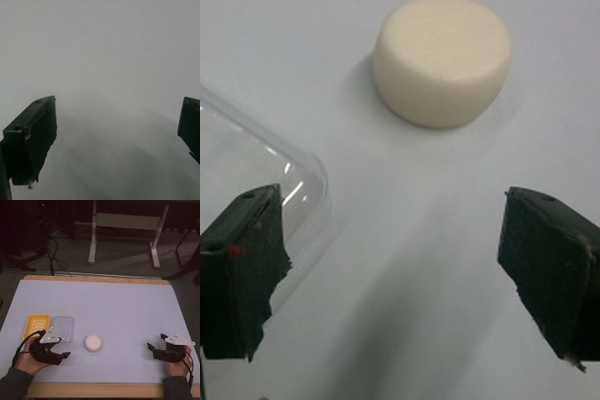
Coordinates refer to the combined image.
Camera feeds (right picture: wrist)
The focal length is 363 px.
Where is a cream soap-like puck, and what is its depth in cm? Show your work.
Position in the image: (442, 59)
Edges: (372, 65), (510, 65)
Apparent size = 510 − 372 = 138 px
Actual size ≈ 6.4 cm
Distance = focal length × actual size ÷ apparent size = 363 × 6.4 ÷ 138 = 16.8 cm
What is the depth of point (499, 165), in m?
0.178
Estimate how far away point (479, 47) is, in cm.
16.6
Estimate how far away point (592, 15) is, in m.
0.224
